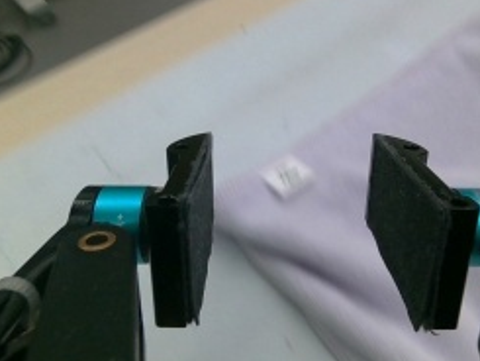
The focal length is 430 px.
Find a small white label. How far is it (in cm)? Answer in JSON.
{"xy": [288, 175], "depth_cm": 25.0}
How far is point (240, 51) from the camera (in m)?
0.316
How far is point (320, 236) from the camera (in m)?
0.227
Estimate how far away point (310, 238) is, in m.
0.226
